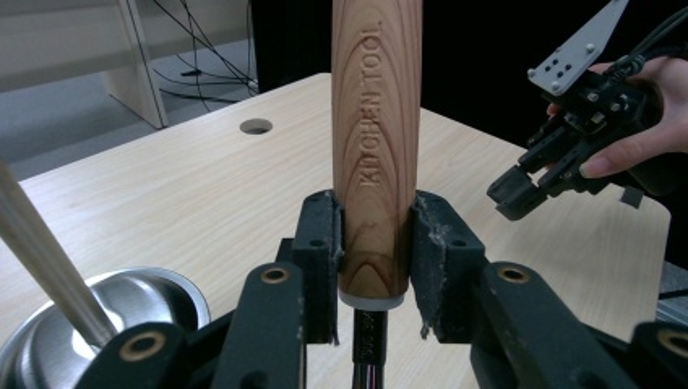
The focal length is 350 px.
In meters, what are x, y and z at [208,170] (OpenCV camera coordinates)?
(-0.174, -0.031, 0.451)

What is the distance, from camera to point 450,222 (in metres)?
0.087

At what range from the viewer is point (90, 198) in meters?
0.391

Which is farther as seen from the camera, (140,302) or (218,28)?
(218,28)

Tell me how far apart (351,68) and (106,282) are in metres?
0.313

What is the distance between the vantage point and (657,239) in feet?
1.419

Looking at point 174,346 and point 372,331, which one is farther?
point 372,331

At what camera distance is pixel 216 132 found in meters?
0.529

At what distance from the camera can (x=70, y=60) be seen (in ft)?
4.433

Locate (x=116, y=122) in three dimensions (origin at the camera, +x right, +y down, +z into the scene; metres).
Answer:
(-1.175, -0.374, 1.801)

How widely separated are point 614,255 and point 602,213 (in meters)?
0.086

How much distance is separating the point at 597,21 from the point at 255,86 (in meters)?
2.052

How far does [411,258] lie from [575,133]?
0.302m

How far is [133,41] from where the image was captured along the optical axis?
4.804 ft

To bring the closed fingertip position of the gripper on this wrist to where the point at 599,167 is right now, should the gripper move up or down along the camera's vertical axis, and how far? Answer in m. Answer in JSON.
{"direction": "up", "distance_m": 0.030}

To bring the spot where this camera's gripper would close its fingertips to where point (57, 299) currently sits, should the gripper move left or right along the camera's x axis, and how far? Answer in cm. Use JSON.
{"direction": "left", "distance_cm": 19.1}

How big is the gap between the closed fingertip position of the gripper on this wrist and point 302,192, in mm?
328

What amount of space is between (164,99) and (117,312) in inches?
75.97

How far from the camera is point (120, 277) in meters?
0.306

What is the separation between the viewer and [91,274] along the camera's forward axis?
31.4 centimetres

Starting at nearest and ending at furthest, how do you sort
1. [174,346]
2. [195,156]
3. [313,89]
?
[174,346], [195,156], [313,89]

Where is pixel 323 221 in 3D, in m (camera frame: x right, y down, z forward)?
(-0.005, 0.007, 0.087)

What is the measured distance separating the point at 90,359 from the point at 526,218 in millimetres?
463

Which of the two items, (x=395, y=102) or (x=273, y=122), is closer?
(x=395, y=102)

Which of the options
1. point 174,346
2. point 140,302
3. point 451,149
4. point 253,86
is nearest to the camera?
point 174,346

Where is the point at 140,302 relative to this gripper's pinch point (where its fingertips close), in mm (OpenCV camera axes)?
(-178, 82, 176)

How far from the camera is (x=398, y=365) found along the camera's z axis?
0.906 feet
